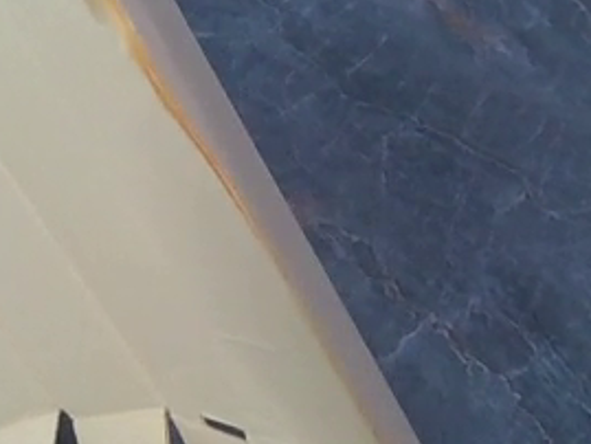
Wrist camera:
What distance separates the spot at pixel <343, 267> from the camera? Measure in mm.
310 mm from the camera.

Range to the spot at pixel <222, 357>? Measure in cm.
19.1 cm, roughly.

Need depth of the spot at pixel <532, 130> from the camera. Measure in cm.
I'd say 32.3 cm.

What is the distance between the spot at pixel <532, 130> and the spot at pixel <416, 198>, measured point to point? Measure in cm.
Approximately 5.3 cm.

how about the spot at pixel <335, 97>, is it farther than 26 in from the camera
No

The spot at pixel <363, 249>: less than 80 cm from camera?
Yes

